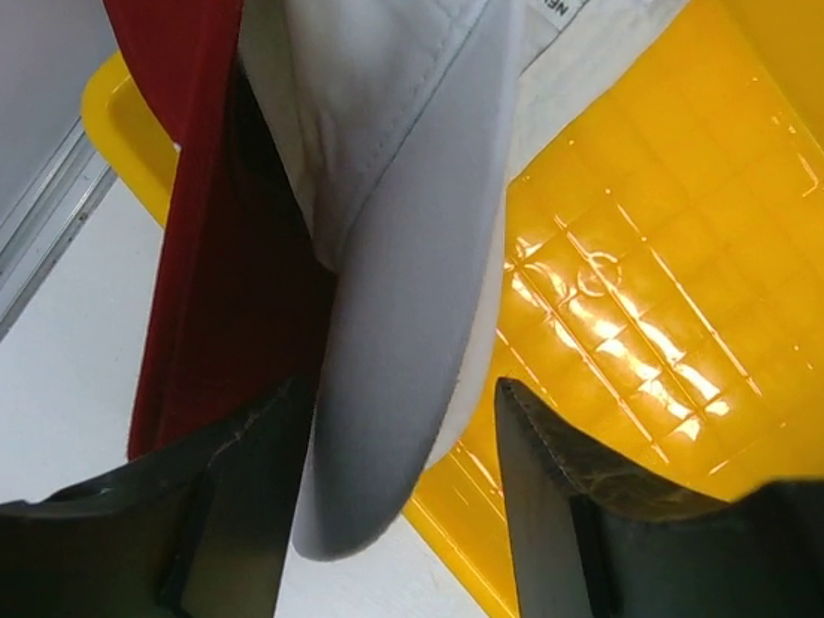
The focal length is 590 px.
Which would be the incorrect pick if the instruction was 'take the one on the right in this view', the white cap near (403, 141) or the red cap near (202, 185)?
a. the red cap
b. the white cap
a.

In a left-right flipped copy of this picture, which side would the white cap near (403, 141) be on relative to the red cap near (202, 185), right or left?
a. left
b. right
a.

